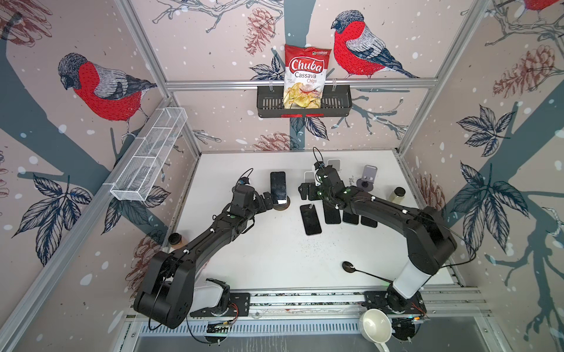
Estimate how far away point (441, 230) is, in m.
0.482
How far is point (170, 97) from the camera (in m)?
0.967
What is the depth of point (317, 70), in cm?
84.9
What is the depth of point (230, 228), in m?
0.604
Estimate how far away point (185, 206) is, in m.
1.027
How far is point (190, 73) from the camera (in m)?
0.926
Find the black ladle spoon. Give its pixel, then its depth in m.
(348, 267), 0.810 m
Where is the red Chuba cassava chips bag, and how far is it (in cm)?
(305, 68), 84.5 cm
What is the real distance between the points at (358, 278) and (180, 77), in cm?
111.6
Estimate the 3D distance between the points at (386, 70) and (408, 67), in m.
0.087
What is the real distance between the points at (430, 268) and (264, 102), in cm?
83.0
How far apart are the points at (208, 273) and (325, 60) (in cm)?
95.1
